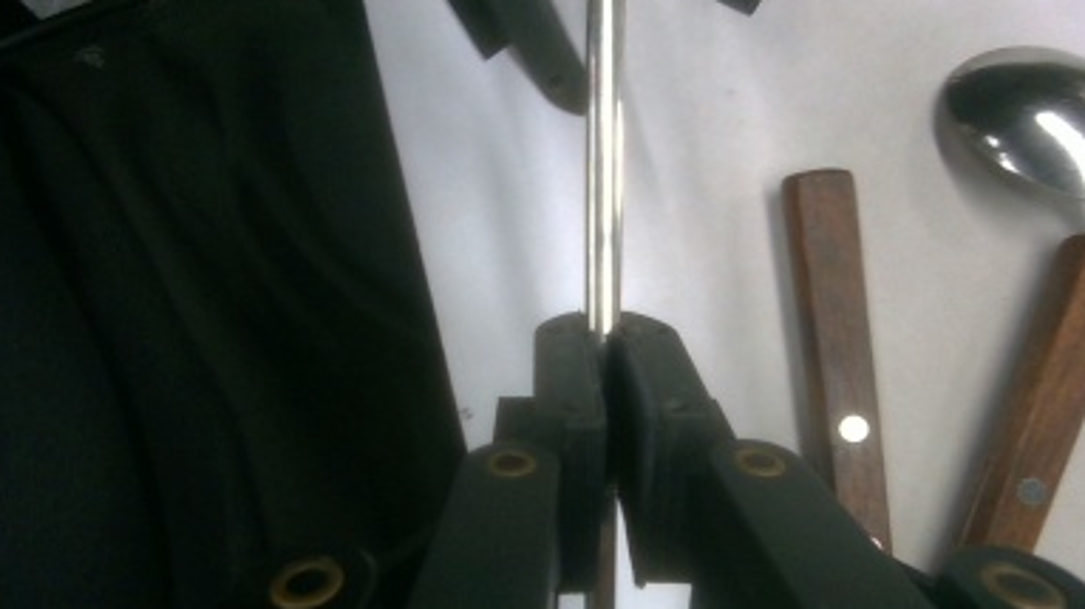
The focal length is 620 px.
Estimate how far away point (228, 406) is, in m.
0.197
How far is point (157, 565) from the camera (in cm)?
18.7
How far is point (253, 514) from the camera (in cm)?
19.0
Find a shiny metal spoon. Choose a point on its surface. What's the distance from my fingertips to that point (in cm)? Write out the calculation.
Where the fingertips would meet: pixel (594, 356), depth ≈ 11.2 cm
Shiny metal spoon: pixel (1043, 114), depth ≈ 14.5 cm
Ahead = object depth − fingertip depth = 14.5 − 11.2 = 3.3 cm
Right of the fingertips ≈ 11.0 cm
Down from the fingertips ≈ -5.6 cm
Straight-line distance = √(ahead² + right² + down²) = √(3.3² + 11.0² + (-5.6)²) = 12.8 cm
